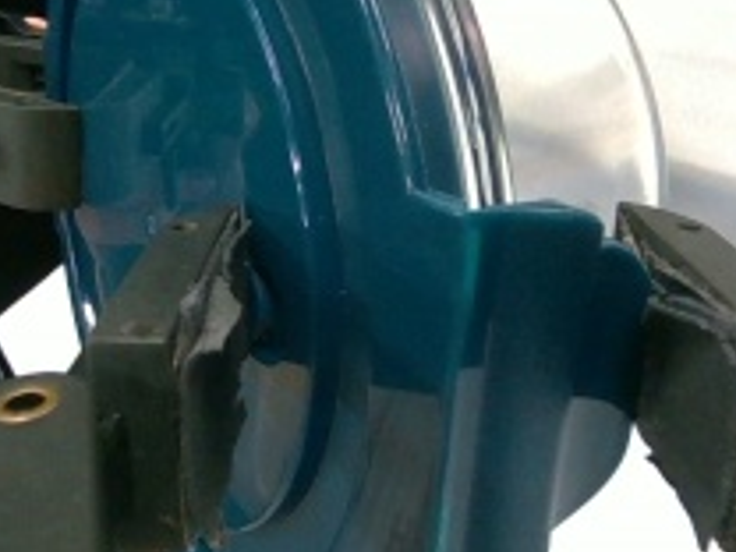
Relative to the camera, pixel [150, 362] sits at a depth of 6.4 cm.
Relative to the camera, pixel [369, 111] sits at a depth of 7.8 cm.
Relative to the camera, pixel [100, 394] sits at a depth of 6.5 cm.
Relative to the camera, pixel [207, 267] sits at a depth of 7.9 cm.
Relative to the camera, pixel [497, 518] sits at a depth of 8.0 cm.
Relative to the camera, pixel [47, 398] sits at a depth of 6.2 cm.
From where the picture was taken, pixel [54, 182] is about 17.0 cm away.
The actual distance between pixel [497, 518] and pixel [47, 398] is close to 4.5 cm.
